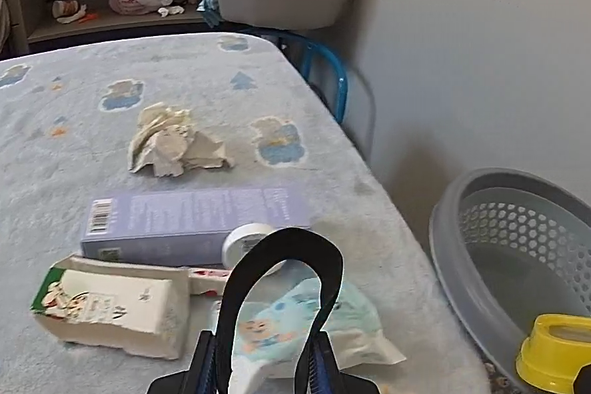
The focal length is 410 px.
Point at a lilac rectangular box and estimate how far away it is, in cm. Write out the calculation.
Pixel: (176, 227)
Opposite edges: (82, 232), (309, 223)
Size in pixels = sqrt((309 - 82)**2 + (232 - 223)**2) = 227 px
Real size ~ 14.7 cm
Depth = focal length * real size / size in pixels = 410 * 14.7 / 227 = 26.6 cm
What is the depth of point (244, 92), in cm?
45.9
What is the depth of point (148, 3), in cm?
112.0
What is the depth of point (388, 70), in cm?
84.8
